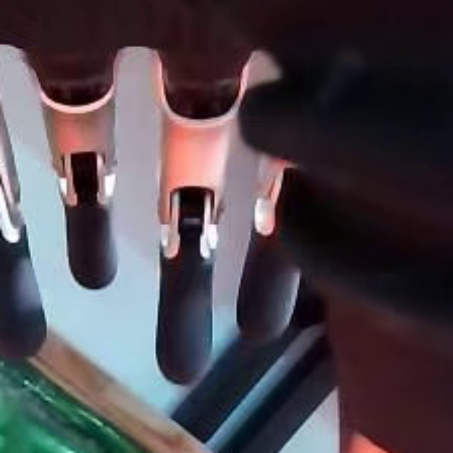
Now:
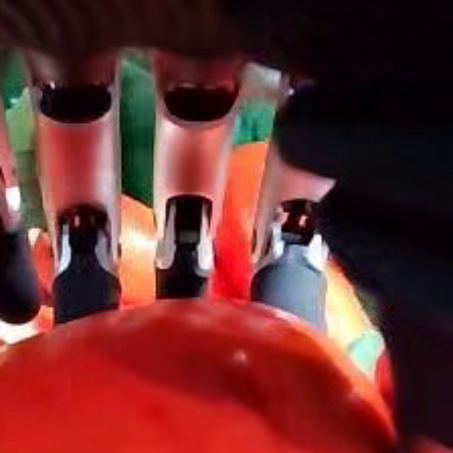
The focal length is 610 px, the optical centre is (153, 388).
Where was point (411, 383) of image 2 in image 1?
on the gripper
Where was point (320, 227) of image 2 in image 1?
on the gripper
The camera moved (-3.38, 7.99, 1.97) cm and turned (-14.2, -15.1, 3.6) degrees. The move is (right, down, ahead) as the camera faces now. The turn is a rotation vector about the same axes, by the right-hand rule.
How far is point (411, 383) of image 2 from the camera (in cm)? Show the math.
In image 1: it moves with the camera, so can't triangulate
Depth ~ 6.9 cm
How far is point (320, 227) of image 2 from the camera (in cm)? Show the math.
In image 1: it moves with the camera, so can't triangulate
Depth ~ 6.7 cm
